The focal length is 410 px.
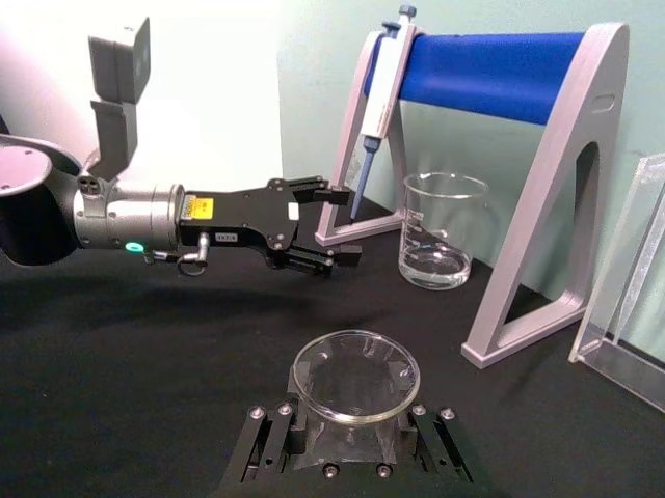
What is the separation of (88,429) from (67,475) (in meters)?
0.04

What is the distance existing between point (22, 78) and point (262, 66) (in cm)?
49.1

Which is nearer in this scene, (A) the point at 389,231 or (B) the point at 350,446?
(B) the point at 350,446

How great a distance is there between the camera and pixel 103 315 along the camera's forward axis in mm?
428

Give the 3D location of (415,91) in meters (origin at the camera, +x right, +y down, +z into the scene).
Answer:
(0.091, -0.169, 0.437)

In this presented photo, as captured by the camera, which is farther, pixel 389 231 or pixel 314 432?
pixel 389 231

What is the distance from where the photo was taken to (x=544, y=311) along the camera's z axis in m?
0.41

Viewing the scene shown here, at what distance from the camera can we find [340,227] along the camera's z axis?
1.964 feet

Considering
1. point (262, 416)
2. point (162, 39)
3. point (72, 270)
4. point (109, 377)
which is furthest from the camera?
point (162, 39)

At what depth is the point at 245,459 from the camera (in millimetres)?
117

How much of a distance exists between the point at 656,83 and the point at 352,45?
0.48 m

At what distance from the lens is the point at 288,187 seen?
368mm

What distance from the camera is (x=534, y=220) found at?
1.037 ft

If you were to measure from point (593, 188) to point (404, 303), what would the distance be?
21.0 cm

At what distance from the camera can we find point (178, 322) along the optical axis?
419 mm

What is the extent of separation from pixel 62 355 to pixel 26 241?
0.12 meters

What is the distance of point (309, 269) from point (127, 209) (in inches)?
5.84

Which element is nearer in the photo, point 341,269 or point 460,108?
point 460,108

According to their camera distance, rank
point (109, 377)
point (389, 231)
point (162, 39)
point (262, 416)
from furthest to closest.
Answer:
point (162, 39)
point (389, 231)
point (109, 377)
point (262, 416)

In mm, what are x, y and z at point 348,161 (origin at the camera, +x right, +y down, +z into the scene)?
(25, -116, 540)

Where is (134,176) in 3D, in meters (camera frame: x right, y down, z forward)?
(-0.462, -0.171, 0.963)

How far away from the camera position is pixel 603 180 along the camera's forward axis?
1.117 ft

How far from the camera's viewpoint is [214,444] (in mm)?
290
